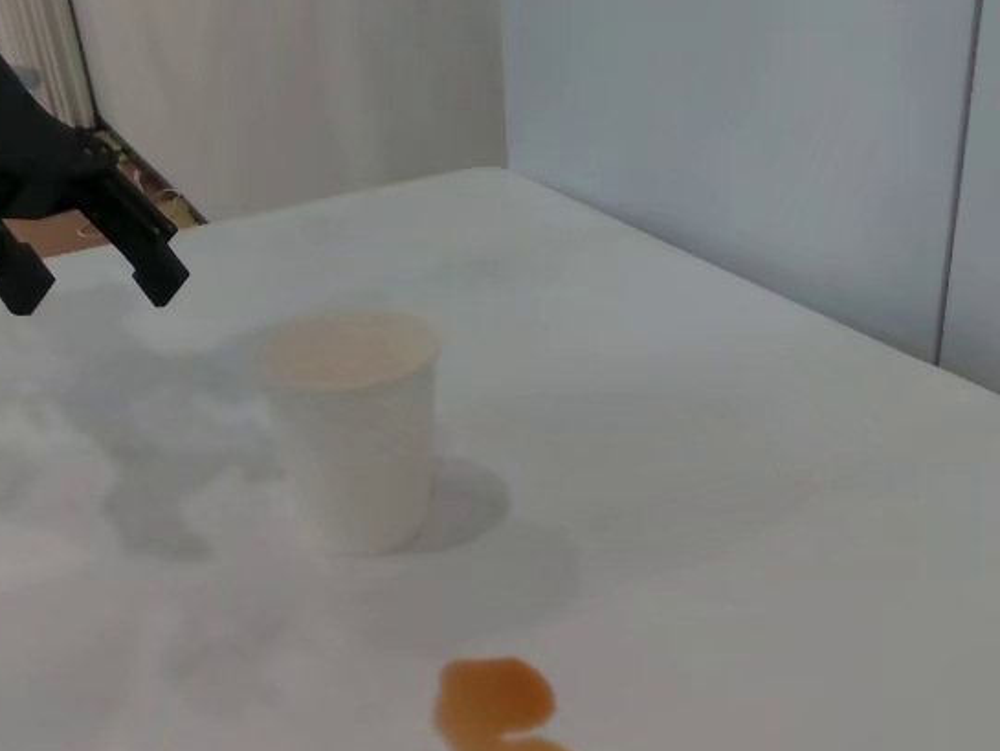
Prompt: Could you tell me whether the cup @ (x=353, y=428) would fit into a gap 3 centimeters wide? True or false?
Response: false

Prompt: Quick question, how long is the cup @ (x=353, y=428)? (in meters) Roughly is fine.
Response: about 0.10 meters

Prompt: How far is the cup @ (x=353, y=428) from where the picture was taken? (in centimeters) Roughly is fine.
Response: about 40 centimeters

